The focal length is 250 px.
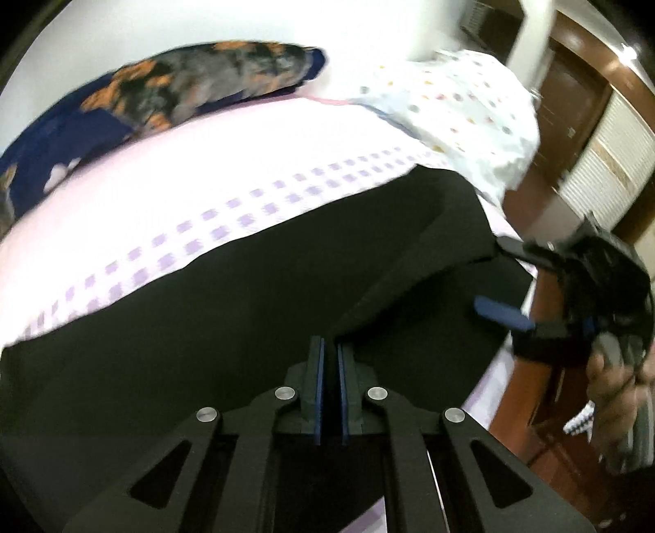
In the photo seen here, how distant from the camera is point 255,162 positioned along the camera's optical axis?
258 millimetres

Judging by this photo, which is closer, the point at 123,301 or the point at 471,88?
the point at 123,301

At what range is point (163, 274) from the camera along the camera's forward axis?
6.41 inches

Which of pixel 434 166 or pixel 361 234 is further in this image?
pixel 434 166

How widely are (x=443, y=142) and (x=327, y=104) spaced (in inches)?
11.28

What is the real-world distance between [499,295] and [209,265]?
0.253 meters

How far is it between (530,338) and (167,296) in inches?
11.62

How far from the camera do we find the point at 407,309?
174 millimetres

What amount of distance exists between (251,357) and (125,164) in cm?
31.2

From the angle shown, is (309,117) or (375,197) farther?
(309,117)

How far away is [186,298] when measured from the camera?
149 millimetres

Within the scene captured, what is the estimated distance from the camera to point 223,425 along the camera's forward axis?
6.4 cm

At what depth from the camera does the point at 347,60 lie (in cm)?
52.1

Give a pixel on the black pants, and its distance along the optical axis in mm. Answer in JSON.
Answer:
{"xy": [245, 310], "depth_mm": 154}

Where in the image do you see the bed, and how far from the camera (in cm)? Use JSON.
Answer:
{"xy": [204, 163], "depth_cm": 24.4}

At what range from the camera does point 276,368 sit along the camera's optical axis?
0.445 feet

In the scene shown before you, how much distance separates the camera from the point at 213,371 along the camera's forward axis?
128 millimetres

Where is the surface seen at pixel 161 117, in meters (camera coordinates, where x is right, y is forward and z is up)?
(-0.255, 0.264, 0.243)

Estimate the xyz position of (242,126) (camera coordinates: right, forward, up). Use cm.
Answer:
(-12.8, 31.2, 22.5)
